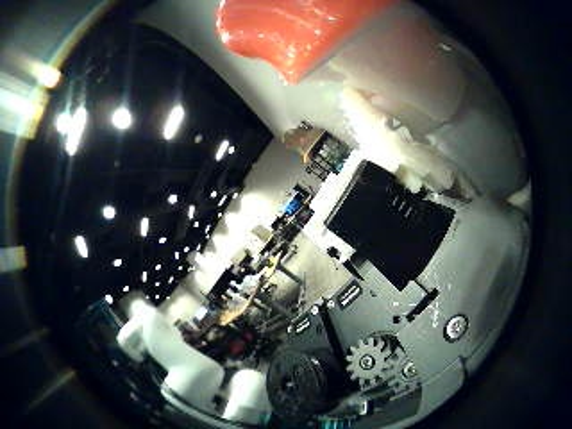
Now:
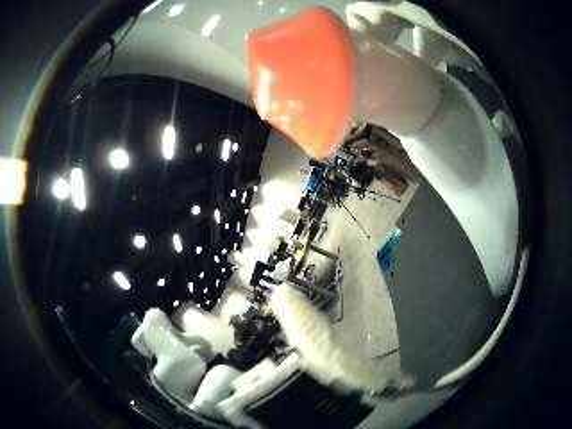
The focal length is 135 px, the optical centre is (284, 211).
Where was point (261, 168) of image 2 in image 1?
[247, 178]
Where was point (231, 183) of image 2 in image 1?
[214, 183]
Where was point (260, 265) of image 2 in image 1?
[227, 274]
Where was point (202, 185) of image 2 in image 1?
[187, 175]
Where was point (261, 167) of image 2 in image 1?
[247, 176]
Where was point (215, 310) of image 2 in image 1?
[162, 306]
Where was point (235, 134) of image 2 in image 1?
[234, 137]
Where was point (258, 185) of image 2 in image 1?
[239, 193]
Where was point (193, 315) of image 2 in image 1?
[141, 306]
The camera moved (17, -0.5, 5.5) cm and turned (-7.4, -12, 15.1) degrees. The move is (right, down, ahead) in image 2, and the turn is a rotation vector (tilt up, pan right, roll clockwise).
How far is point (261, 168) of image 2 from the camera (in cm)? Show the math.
Match in image 1: (247, 178)
Lens distortion: small
Without the rotation = (247, 178) rotated by (7.4, 12, -15.1) degrees = (266, 168)
Shift in x = 266 − 261 = 5 px, too small to triangulate
Depth ≈ 624.3 cm
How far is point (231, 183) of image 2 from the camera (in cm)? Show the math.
Match in image 1: (214, 183)
Lens distortion: small
Without the rotation = (214, 183) rotated by (7.4, 12, -15.1) degrees = (239, 182)
Shift in x = 239 − 231 = 8 px, too small to triangulate
Depth ≈ 490.8 cm
